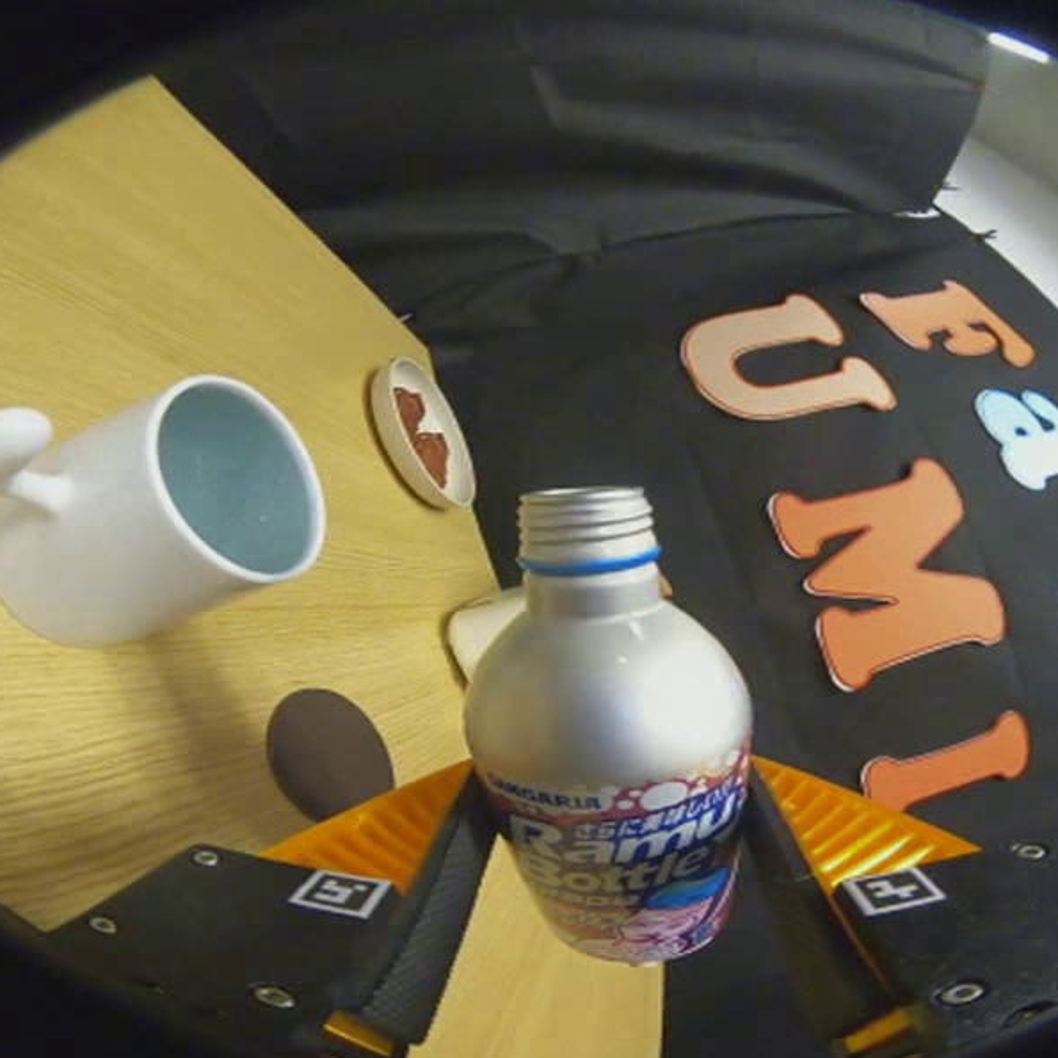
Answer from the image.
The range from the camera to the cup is 3.6 inches.
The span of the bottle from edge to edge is 2.3 inches.
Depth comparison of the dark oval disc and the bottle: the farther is the dark oval disc.
